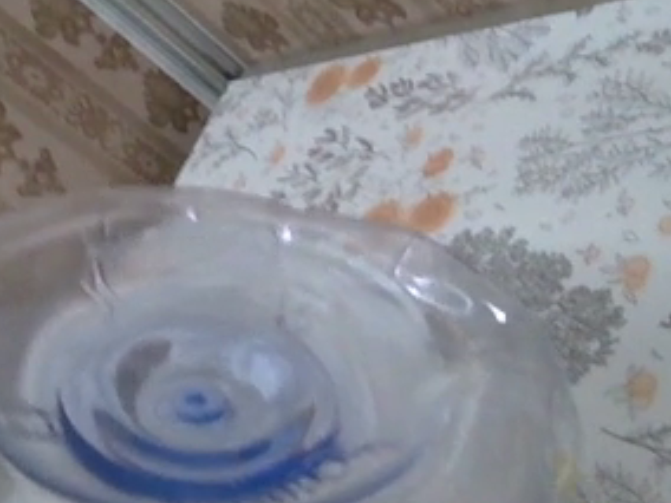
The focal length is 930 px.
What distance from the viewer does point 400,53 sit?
2.216 feet

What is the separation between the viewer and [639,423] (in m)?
0.402

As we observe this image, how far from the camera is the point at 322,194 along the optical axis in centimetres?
64.2

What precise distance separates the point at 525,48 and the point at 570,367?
22.8 cm

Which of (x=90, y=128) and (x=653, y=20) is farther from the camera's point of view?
(x=90, y=128)

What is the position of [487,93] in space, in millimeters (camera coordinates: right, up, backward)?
(91, 97, -584)

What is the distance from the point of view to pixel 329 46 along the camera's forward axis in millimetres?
783

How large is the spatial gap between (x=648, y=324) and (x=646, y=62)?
0.160 metres

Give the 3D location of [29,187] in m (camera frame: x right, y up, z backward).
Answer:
(-0.267, 0.056, -0.778)

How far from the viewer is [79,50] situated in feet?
2.639

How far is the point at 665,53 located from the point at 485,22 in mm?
164

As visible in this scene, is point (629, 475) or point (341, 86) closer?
point (629, 475)

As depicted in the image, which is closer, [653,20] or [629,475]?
[629,475]

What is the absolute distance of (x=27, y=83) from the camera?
2.534 feet

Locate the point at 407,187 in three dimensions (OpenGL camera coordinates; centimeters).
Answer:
(4.2, 4.0, -58.5)

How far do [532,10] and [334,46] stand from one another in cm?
20.7

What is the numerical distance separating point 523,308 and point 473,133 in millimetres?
145

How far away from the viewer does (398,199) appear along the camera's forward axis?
0.585 meters

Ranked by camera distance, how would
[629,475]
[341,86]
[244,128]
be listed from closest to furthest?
[629,475] → [341,86] → [244,128]

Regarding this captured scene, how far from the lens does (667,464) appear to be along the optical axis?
0.386m

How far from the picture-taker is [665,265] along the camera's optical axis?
43.6 cm

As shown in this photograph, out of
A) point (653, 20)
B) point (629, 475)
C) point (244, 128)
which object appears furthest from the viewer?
point (244, 128)

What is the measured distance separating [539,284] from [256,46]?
0.455m
